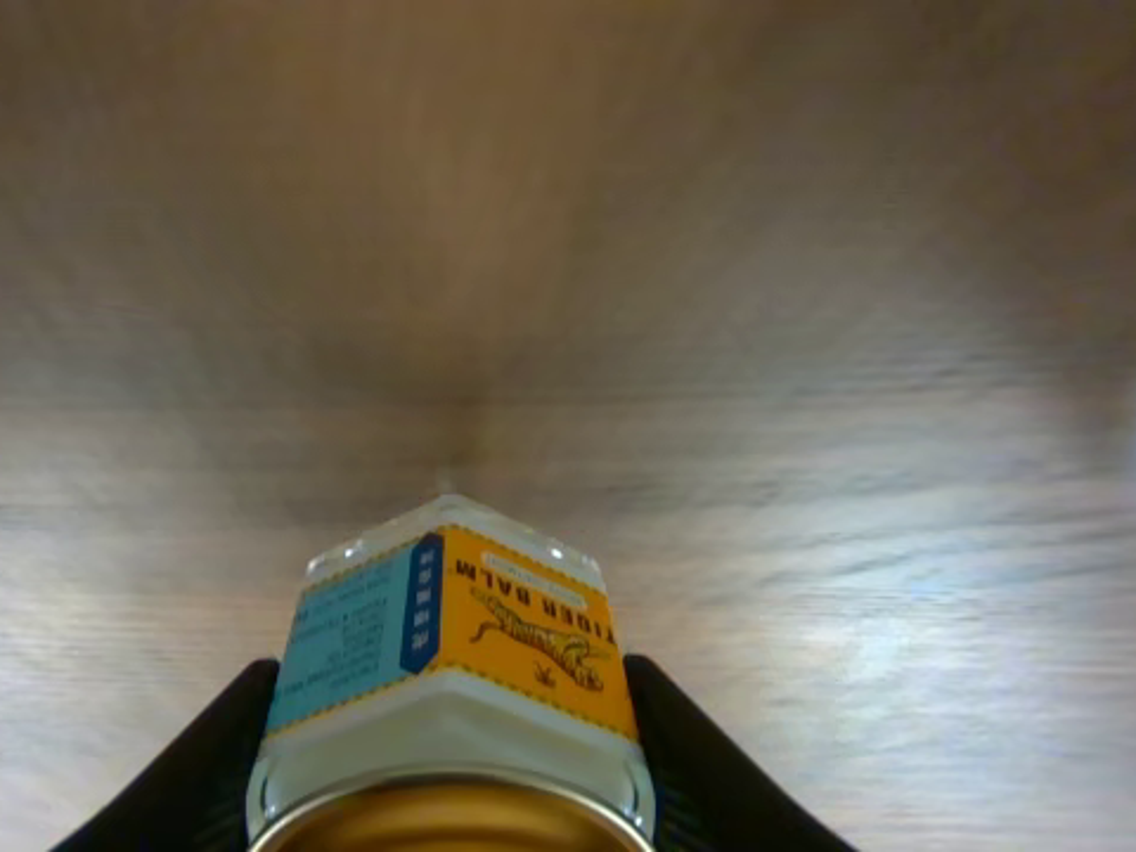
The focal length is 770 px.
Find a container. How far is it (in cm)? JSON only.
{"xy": [448, 696], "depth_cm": 7.0}
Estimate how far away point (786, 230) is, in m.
0.117
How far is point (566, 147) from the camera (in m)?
0.113
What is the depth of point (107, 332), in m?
0.124
